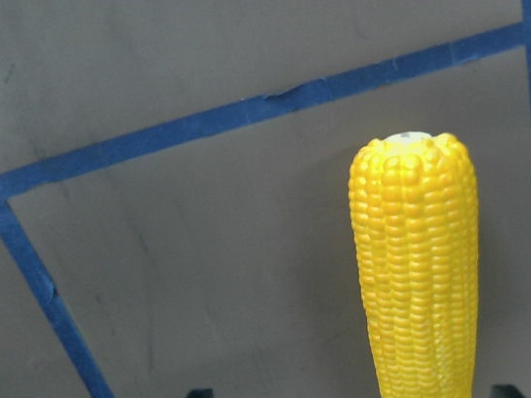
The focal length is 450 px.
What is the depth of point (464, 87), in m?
0.196
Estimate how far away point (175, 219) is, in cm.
20.0
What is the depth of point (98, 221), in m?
0.196
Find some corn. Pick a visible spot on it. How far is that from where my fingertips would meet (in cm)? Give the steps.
Where the fingertips would meet: pixel (347, 397), depth ~ 16.0 cm
Corn: pixel (413, 190), depth ~ 16.3 cm
Forward = object depth - fingertip depth = 16.3 - 16.0 = 0.3 cm
Right of the fingertips ~ 2.4 cm
Down from the fingertips ~ -7.4 cm
Distance = sqrt(forward**2 + right**2 + down**2) = sqrt(0.3**2 + 2.4**2 + (-7.4)**2) = 7.8 cm
